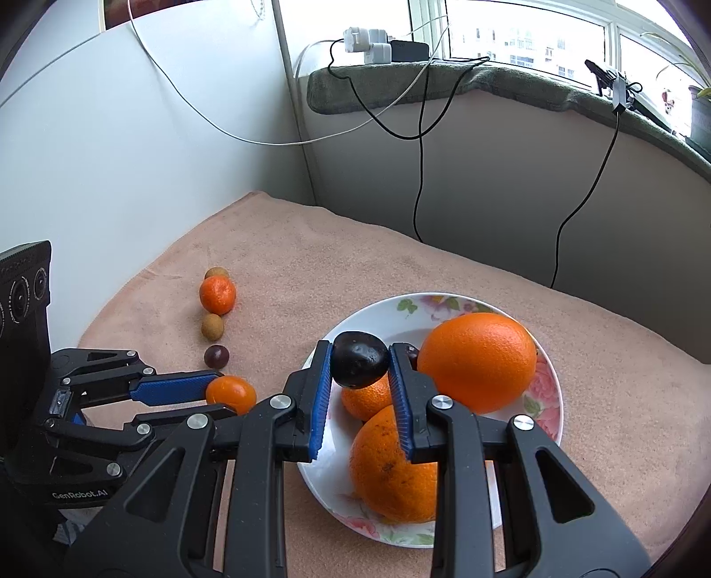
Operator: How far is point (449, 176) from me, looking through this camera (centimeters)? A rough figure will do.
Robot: 36 cm
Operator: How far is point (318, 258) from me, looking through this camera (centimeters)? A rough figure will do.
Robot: 31 cm
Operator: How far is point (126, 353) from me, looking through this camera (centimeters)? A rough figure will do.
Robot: 13 cm
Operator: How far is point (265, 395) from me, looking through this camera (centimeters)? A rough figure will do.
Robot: 20 cm
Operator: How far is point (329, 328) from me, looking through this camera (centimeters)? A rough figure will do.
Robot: 24 cm
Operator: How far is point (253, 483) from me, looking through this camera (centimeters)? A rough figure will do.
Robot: 5 cm
